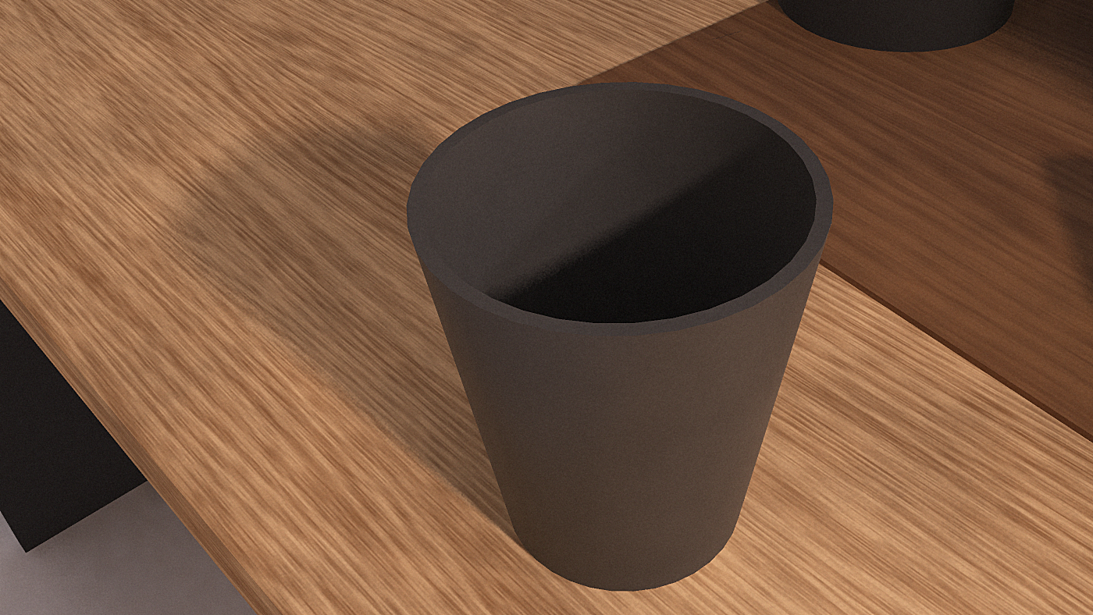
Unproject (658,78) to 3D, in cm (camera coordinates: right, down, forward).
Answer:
(4.0, -8.1, 40.3)

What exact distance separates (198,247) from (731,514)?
19.0cm

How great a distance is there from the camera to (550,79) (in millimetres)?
411

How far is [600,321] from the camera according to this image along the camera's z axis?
0.883 feet

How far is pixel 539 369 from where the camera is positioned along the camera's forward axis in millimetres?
193

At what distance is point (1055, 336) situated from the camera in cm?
29.6

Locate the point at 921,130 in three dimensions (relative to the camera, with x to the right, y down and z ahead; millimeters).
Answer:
(121, -57, 369)

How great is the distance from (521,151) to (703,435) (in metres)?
0.073

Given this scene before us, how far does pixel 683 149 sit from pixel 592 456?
0.235 ft

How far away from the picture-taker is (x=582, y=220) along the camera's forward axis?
0.254m

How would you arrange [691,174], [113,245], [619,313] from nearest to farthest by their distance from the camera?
[691,174]
[619,313]
[113,245]

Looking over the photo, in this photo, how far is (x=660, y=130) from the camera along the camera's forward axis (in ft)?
0.789

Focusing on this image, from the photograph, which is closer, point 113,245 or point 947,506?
point 947,506

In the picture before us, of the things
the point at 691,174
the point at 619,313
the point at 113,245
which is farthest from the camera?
the point at 113,245

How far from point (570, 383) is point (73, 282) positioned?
0.678 feet

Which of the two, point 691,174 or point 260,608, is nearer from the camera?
point 691,174

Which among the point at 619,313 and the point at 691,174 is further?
the point at 619,313

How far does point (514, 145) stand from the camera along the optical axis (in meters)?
0.237

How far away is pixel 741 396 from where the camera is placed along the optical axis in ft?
0.673

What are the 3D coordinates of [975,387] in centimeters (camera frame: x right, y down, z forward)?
(10.8, 2.0, 28.7)

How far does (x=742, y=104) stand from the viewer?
9.05 inches

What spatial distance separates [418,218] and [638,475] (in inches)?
2.46

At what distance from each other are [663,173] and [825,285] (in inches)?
3.66
